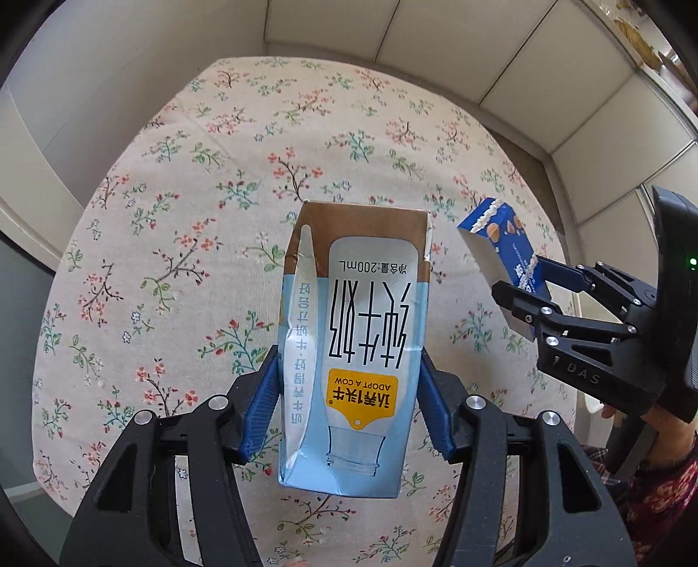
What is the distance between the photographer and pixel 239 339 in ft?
0.588

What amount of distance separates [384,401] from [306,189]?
198 millimetres

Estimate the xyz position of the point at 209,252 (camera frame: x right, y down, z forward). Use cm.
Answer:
(-11.0, -2.6, 19.3)

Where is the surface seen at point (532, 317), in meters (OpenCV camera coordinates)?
(0.113, 0.020, 0.137)

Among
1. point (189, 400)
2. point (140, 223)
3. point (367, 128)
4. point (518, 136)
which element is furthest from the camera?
point (518, 136)

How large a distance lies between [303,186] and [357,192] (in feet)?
0.164

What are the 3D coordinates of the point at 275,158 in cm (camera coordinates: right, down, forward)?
(-6.9, -12.1, 22.9)

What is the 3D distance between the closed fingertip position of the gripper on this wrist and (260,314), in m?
0.087

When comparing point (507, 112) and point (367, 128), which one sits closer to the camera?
point (367, 128)

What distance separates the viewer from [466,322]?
0.749 ft

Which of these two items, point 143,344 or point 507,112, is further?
point 507,112

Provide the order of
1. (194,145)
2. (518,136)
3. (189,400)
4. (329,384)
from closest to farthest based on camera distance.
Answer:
1. (329,384)
2. (189,400)
3. (194,145)
4. (518,136)

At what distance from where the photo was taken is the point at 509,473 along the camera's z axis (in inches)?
7.52

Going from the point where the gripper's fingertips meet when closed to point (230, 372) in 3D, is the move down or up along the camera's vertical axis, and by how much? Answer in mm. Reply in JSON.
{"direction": "down", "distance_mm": 26}

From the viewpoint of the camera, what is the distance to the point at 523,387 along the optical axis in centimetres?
22.4

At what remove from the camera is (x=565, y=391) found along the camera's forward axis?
237 millimetres

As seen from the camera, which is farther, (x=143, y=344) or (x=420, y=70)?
(x=420, y=70)

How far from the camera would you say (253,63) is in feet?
0.913

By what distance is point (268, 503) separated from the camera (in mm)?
144

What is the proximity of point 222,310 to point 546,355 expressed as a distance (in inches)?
8.21

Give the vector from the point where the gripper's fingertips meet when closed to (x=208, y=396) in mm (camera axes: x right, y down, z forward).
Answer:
(-98, 44, 30)

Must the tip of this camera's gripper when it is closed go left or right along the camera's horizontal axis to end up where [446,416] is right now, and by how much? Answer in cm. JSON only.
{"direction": "right", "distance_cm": 2.9}

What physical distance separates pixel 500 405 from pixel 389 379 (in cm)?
19.8

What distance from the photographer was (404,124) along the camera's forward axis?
11.33 inches

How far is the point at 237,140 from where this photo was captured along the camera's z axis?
225 mm

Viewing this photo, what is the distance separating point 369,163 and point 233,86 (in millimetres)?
220

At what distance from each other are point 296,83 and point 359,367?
349 mm
